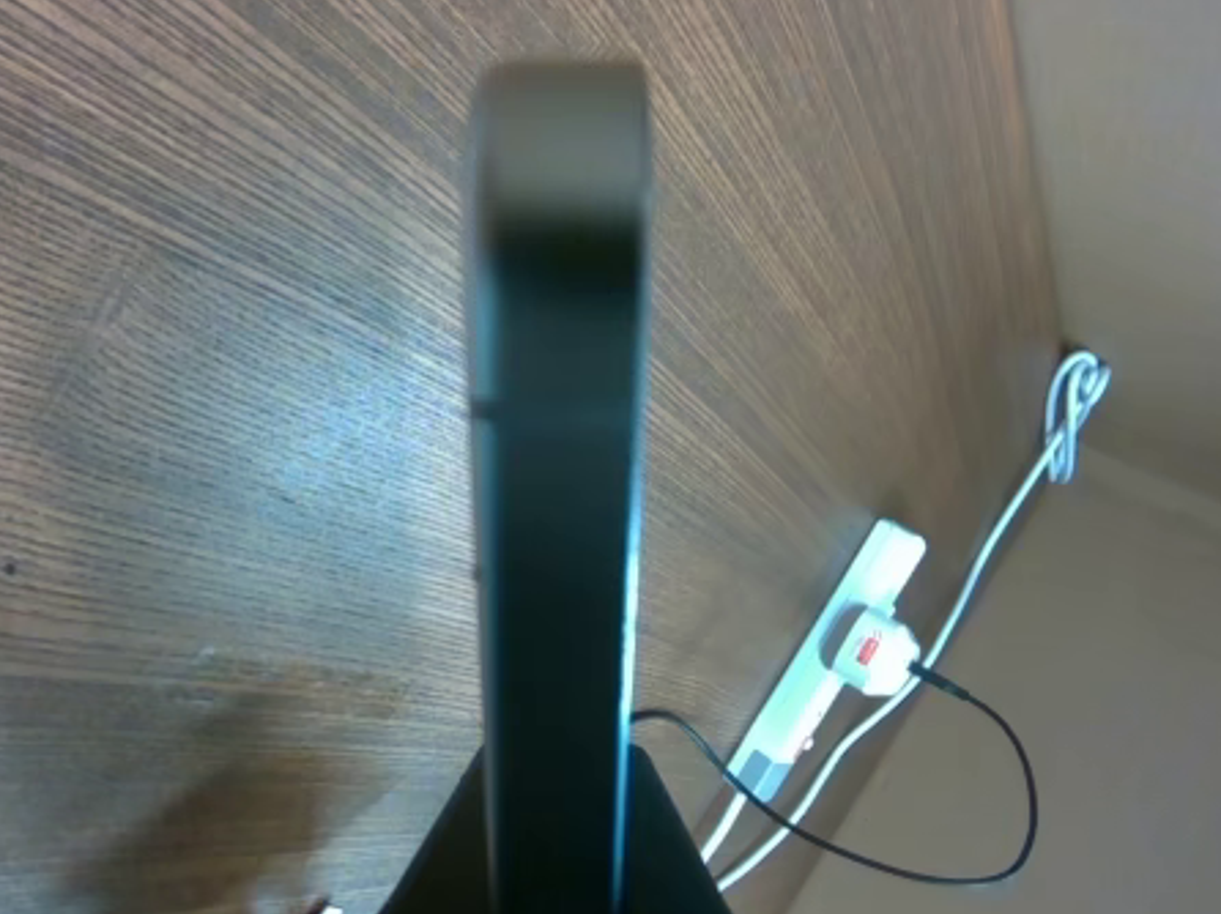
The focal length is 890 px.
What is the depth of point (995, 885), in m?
0.836
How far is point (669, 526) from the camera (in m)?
0.392
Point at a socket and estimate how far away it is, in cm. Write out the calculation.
Location: (888, 556)
Edges: (747, 787), (907, 528)
Size in pixels = √((907 - 747)² + (787 - 528)²) = 304 px
Actual size ≈ 20.2 cm
Distance from the camera = focal length · actual size / size in pixels = 890 · 20.2 / 304 = 59.1 cm
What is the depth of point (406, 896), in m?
0.062
